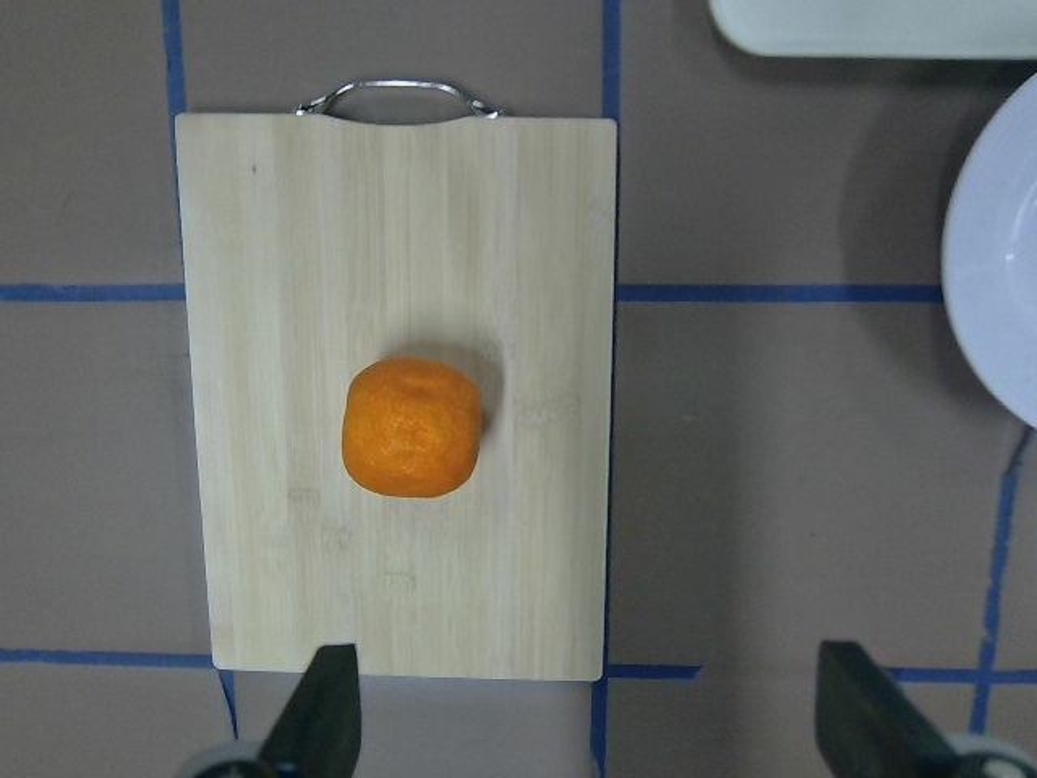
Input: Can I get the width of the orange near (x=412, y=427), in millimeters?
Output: Around 67 mm across.
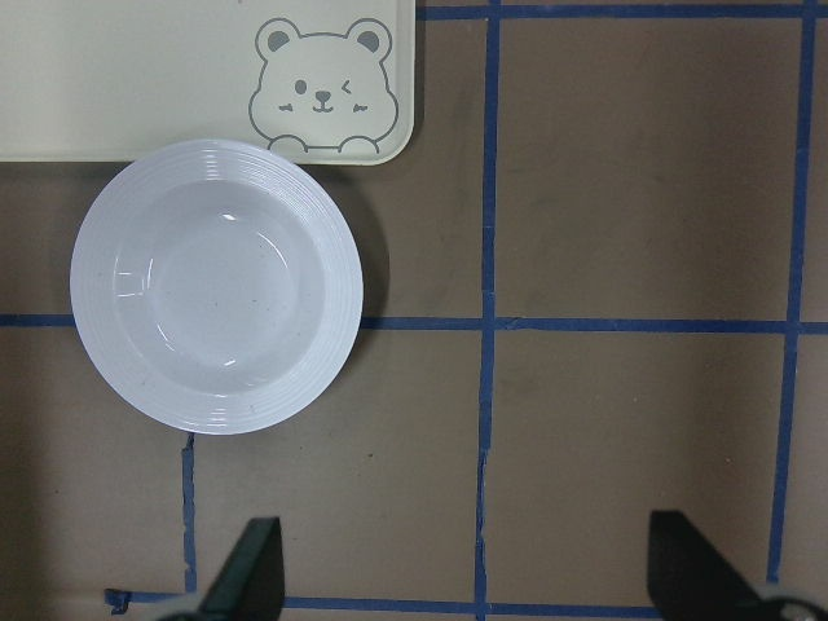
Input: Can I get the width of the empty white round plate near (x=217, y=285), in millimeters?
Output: Around 223 mm across.
